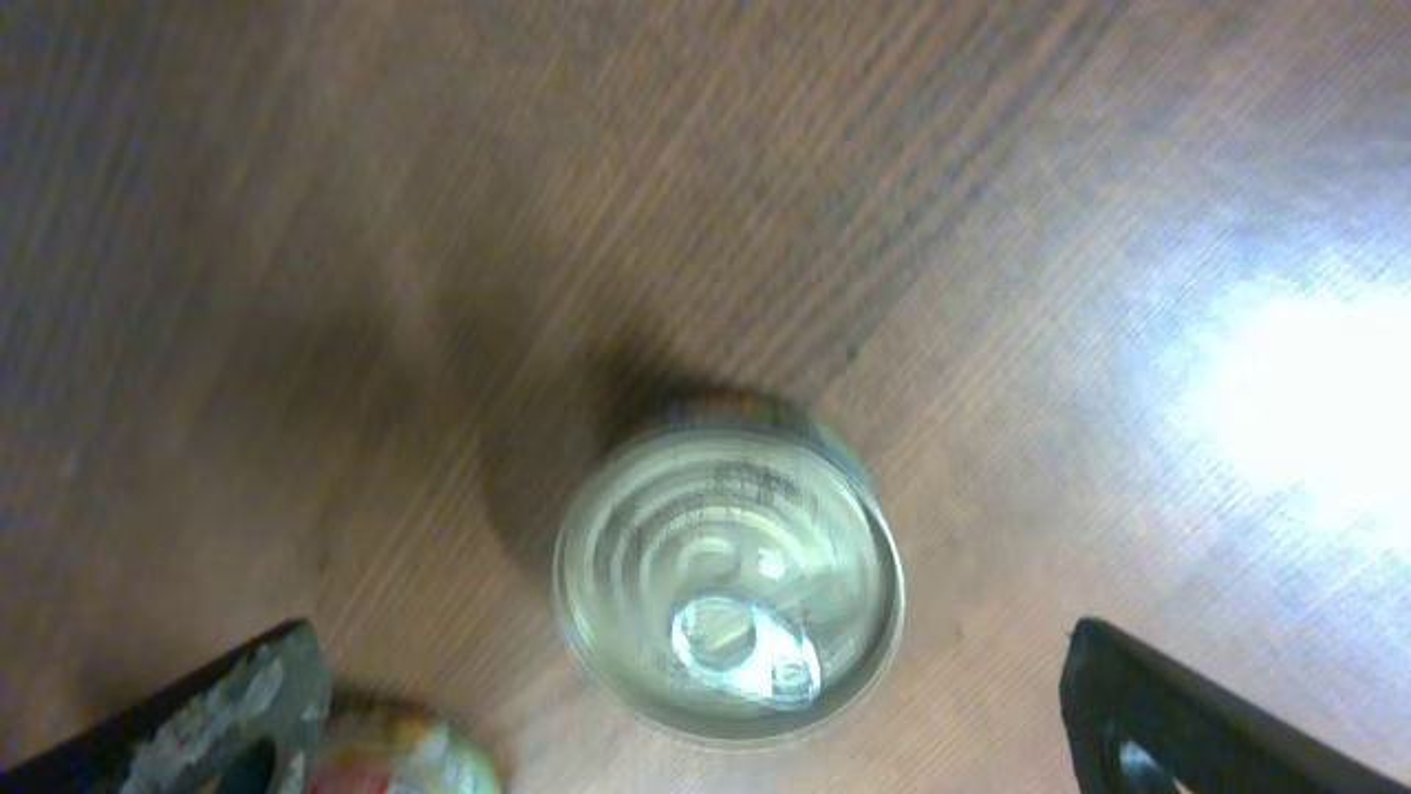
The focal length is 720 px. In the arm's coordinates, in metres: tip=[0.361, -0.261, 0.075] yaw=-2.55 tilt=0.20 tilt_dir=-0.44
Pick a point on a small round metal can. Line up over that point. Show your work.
Small round metal can: pixel (728, 565)
Spot straight below the gripper: (727, 493)
Offset right in the picture: about 0.001 m
Offset up in the picture: about -0.016 m
Picture right, in the arm's axes = (cos(yaw), sin(yaw)) = (cos(-2.55), sin(-2.55)) = (-0.830, -0.558)
Picture up, in the arm's axes = (-sin(yaw), cos(yaw)) = (0.558, -0.830)
Move = offset right * picture right + offset up * picture up = 0.001 * (-0.830, -0.558) + (-0.016) * (0.558, -0.830) = (-0.010, 0.013) m
Goal = tip + move = (0.361, -0.261) + (-0.010, 0.013) = (0.351, -0.248) m
Length of the move = sqrt((-0.010)^2 + 0.013^2) = 0.016 m
Lined up before moving (within 0.02 m)? 0.016 < 0.02, so yes
